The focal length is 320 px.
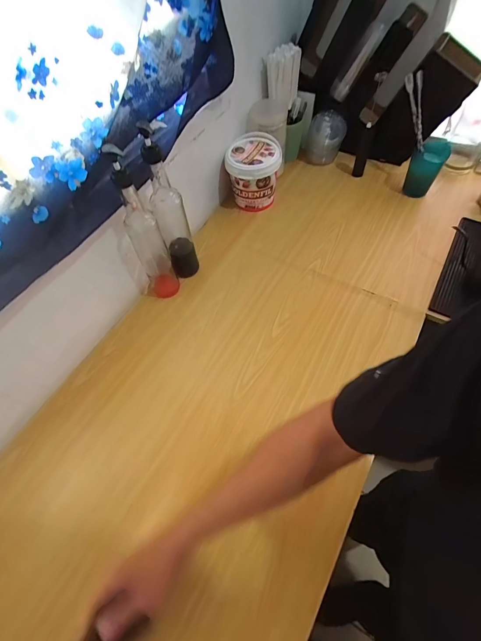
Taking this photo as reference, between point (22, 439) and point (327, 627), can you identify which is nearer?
point (22, 439)

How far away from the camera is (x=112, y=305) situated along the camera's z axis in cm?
67.2

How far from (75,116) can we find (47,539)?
2.141 feet

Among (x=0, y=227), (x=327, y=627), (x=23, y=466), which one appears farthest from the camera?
(x=327, y=627)

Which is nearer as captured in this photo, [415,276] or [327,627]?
[415,276]

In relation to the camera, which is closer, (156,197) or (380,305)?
(156,197)

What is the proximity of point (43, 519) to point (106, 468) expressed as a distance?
0.384 ft

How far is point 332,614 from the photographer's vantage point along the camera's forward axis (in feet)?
3.40

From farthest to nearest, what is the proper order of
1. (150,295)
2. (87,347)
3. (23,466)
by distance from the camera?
(150,295)
(87,347)
(23,466)

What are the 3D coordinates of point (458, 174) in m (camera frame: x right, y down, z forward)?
(0.560, -0.376, 0.826)

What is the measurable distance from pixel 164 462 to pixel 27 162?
0.55 meters

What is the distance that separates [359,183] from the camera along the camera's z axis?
853mm

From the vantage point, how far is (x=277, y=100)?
794 millimetres

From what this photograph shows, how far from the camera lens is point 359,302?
65.1 centimetres

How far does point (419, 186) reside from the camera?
0.84m

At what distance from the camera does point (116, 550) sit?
0.55 meters

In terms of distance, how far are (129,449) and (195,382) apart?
0.18 metres

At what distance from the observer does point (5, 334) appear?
54.3 centimetres

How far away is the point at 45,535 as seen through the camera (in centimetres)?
53.0

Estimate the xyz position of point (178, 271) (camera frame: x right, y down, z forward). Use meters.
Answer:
(-0.136, -0.107, 0.707)

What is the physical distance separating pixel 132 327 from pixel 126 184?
30.7 centimetres

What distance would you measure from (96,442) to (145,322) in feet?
0.83

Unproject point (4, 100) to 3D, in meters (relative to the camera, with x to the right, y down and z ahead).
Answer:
(-0.279, -0.260, 0.380)
